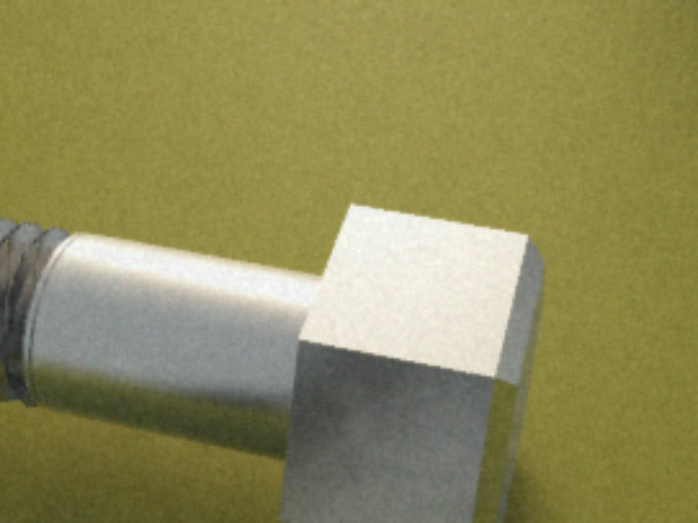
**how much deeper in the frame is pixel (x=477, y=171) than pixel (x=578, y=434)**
Estimated 3.2 centimetres.

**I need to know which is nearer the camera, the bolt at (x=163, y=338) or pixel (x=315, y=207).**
It looks like the bolt at (x=163, y=338) is nearer.

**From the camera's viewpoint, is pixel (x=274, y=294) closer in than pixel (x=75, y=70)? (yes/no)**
Yes

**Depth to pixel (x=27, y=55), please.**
Around 19.2 centimetres.

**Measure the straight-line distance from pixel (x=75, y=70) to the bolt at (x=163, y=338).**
8.3 centimetres

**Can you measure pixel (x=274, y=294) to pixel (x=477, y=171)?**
That's roughly 5.9 centimetres.

